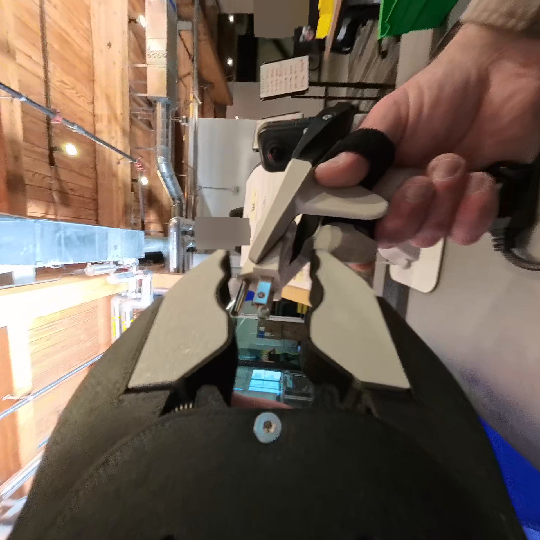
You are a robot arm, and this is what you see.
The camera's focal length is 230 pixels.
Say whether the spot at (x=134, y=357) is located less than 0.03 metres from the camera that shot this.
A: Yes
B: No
B
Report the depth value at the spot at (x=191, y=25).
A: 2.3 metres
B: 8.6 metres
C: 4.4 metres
C
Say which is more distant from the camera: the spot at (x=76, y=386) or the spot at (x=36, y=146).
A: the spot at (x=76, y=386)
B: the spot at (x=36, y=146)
A
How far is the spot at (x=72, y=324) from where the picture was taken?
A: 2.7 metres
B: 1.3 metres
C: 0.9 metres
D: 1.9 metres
A
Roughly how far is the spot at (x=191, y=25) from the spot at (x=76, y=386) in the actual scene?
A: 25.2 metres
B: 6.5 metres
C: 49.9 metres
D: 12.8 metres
B
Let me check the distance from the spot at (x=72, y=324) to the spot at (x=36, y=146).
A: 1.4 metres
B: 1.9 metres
B
